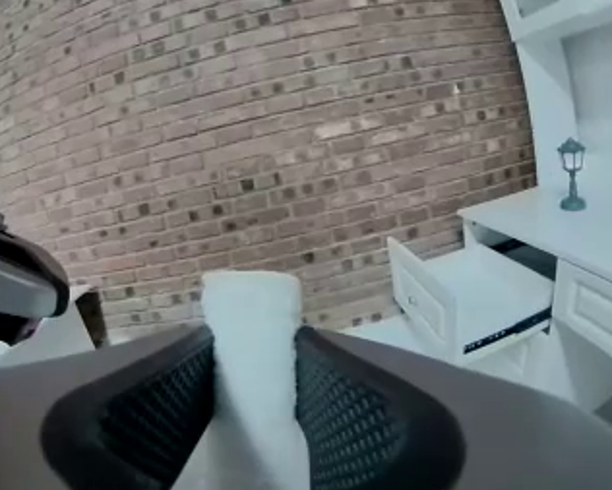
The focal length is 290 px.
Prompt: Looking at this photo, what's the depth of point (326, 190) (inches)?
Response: Point (326, 190) sits about 38.5 in away.

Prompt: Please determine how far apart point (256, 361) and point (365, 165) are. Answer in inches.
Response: ~36.9 in

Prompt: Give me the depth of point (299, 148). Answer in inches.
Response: 36.2 in, roughly.

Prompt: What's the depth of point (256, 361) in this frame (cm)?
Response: About 10.9 cm.

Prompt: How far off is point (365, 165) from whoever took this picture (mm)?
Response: Its depth is about 967 mm.

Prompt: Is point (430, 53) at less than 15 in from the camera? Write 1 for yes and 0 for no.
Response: 0

